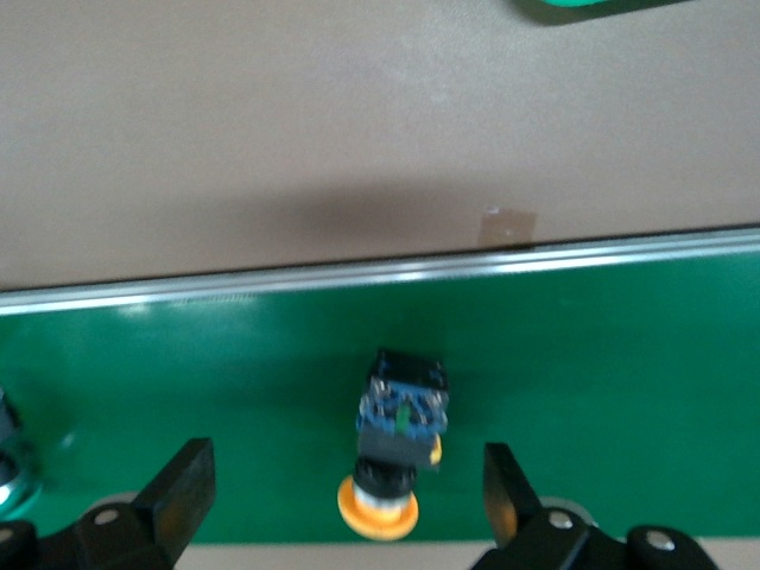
Query: Determine how far the end effector tips are from the yellow button located at (397, 441). I need it in cm.
Result: 2.8
